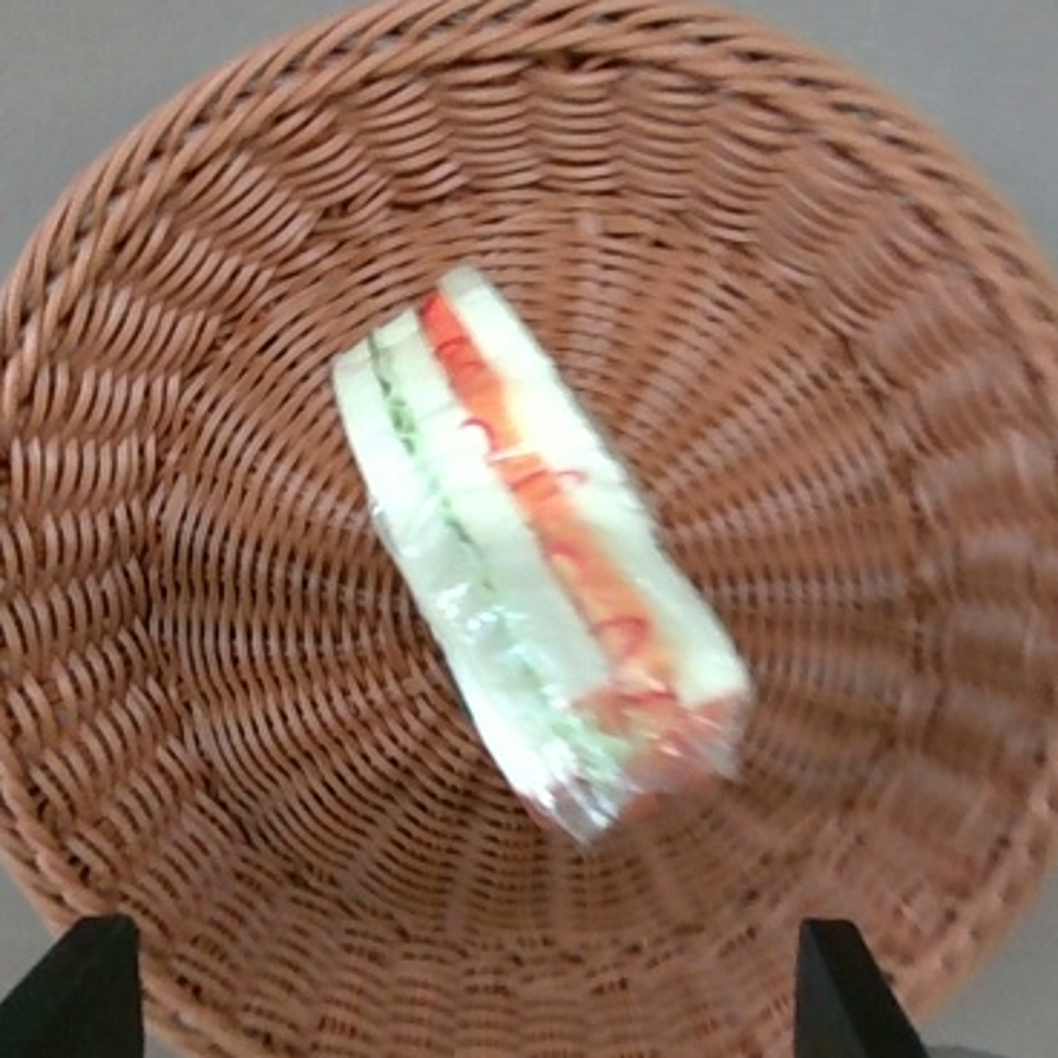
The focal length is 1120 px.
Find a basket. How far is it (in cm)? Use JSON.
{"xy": [61, 596], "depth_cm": 29.5}
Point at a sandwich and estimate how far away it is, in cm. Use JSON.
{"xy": [539, 567], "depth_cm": 21.4}
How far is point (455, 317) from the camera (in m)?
0.26
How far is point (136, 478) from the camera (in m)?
0.31
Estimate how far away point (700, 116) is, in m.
0.27
